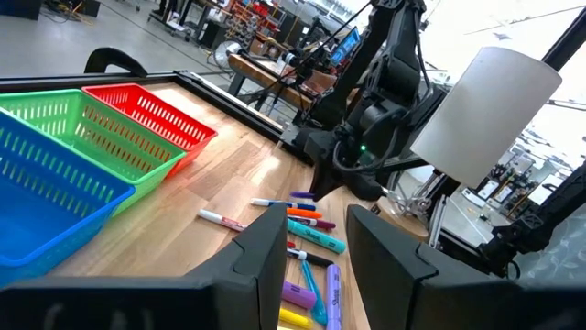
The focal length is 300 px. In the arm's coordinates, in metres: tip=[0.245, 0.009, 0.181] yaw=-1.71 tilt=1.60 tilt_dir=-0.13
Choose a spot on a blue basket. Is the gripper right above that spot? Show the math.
Blue basket: at (61, 195)
Where the gripper would land: below the picture
Offset right in the picture ≈ -0.165 m
Offset up in the picture ≈ 0.148 m
Picture right, in the arm's axes = (cos(yaw), sin(yaw)) = (cos(-1.71), sin(-1.71)) = (-0.139, -0.990)
Picture up, in the arm's axes = (-sin(yaw), cos(yaw)) = (0.990, -0.139)
Move = offset right × picture right + offset up × picture up = -0.165 × (-0.139, -0.990) + 0.148 × (0.990, -0.139) = (0.169, 0.143) m
Goal = tip + move = (0.245, 0.009) + (0.169, 0.143) = (0.414, 0.152) m
Distance to move = √(0.169² + 0.143²) = 0.221 m
Lined up (within 0.02 m)? 0.221 ≥ 0.02, so no
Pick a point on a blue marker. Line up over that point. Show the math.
Blue marker: at (318, 311)
Where the gripper would land: below the picture
Offset right in the picture ≈ 0.114 m
Offset up in the picture ≈ 0.163 m
Picture right, in the arm's axes = (cos(yaw), sin(yaw)) = (cos(-1.71), sin(-1.71)) = (-0.139, -0.990)
Picture up, in the arm's axes = (-sin(yaw), cos(yaw)) = (0.990, -0.139)
Move = offset right × picture right + offset up × picture up = 0.114 × (-0.139, -0.990) + 0.163 × (0.990, -0.139) = (0.146, -0.136) m
Goal = tip + move = (0.245, 0.009) + (0.146, -0.136) = (0.391, -0.127) m
Distance to move = √(0.146² + (-0.136)²) = 0.200 m
Lined up before the move (within 0.02 m)? 0.200 ≥ 0.02, so no
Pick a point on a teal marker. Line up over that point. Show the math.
Teal marker: at (298, 229)
Where the gripper would land: below the picture
Offset right in the picture ≈ 0.084 m
Offset up in the picture ≈ 0.296 m
Picture right, in the arm's axes = (cos(yaw), sin(yaw)) = (cos(-1.71), sin(-1.71)) = (-0.139, -0.990)
Picture up, in the arm's axes = (-sin(yaw), cos(yaw)) = (0.990, -0.139)
Move = offset right × picture right + offset up × picture up = 0.084 × (-0.139, -0.990) + 0.296 × (0.990, -0.139) = (0.281, -0.124) m
Goal = tip + move = (0.245, 0.009) + (0.281, -0.124) = (0.526, -0.115) m
Distance to move = √(0.281² + (-0.124)²) = 0.307 m
Lined up before the move (within 0.02 m)? 0.307 ≥ 0.02, so no
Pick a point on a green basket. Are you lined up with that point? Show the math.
Green basket: at (103, 136)
Where the gripper would land: below the picture
Offset right in the picture ≈ -0.202 m
Offset up in the picture ≈ 0.260 m
Picture right, in the arm's axes = (cos(yaw), sin(yaw)) = (cos(-1.71), sin(-1.71)) = (-0.139, -0.990)
Picture up, in the arm's axes = (-sin(yaw), cos(yaw)) = (0.990, -0.139)
Move = offset right × picture right + offset up × picture up = -0.202 × (-0.139, -0.990) + 0.260 × (0.990, -0.139) = (0.285, 0.164) m
Goal = tip + move = (0.245, 0.009) + (0.285, 0.164) = (0.530, 0.173) m
Distance to move = √(0.285² + 0.164²) = 0.329 m
Lined up (within 0.02 m)? 0.329 ≥ 0.02, so no
